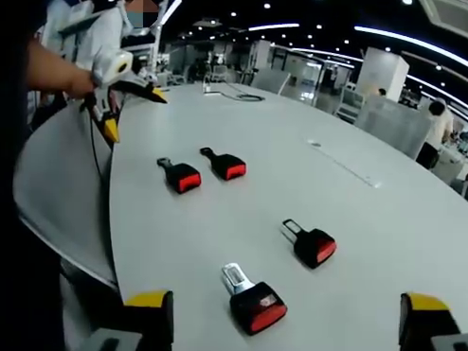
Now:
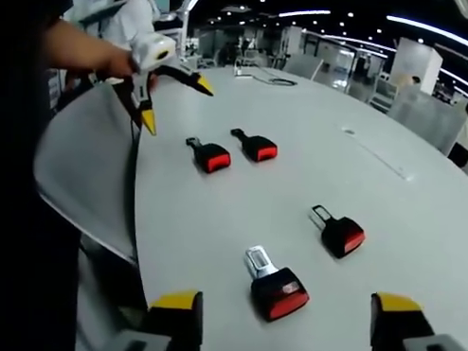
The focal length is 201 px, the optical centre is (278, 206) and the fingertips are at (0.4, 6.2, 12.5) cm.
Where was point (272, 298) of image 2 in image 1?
[251, 312]
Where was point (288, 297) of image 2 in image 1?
[267, 310]
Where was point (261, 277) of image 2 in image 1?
[239, 293]
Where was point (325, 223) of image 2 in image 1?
[296, 236]
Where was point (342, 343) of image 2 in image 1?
[326, 350]
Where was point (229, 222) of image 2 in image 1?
[203, 241]
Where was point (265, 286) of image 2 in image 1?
[243, 301]
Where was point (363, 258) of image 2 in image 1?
[336, 267]
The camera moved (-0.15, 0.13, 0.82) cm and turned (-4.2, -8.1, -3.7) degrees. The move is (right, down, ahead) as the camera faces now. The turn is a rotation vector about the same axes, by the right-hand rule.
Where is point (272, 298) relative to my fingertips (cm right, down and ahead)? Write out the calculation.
Match in image 1: (251, 312)
Lens distortion: too large to triangulate
Estimated depth ≈ 17.9 cm
Right of the camera ≈ -0.6 cm
Down from the camera ≈ 8.9 cm
From the fingertips = (right, down, depth) − fingertips = (-0.6, 8.9, 17.9) − (0.4, 6.2, 12.5) = (-1.0, 2.7, 5.4) cm
Between the fingers? no
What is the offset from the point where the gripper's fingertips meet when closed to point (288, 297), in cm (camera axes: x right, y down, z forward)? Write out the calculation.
Match in image 1: (267, 310)
Lens distortion: too large to triangulate
Estimated depth ≈ 18.1 cm
Right of the camera ≈ 1.0 cm
Down from the camera ≈ 8.9 cm
From the fingertips = (right, down, depth) − fingertips = (1.0, 8.9, 18.1) − (0.4, 6.2, 12.5) = (0.6, 2.7, 5.6) cm
Between the fingers? no
